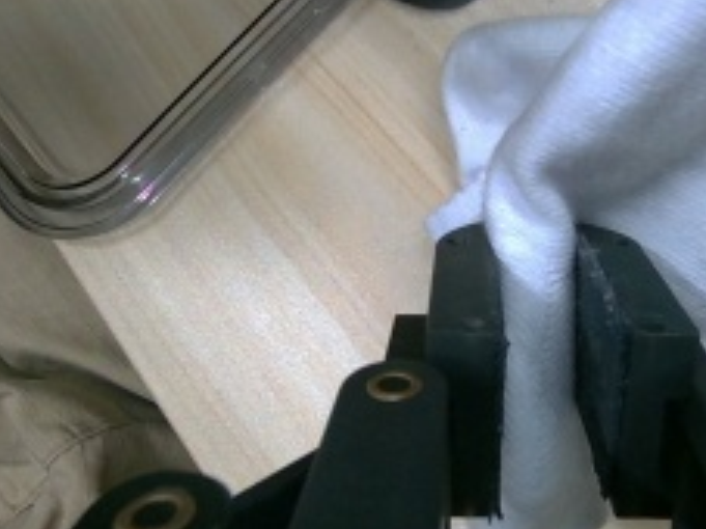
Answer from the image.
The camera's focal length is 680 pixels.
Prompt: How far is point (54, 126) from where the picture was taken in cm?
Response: 19 cm.

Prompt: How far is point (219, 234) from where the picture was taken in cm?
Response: 16 cm.

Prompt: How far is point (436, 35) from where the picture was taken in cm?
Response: 15 cm.

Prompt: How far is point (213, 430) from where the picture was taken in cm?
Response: 15 cm.

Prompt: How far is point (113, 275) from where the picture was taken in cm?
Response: 17 cm.

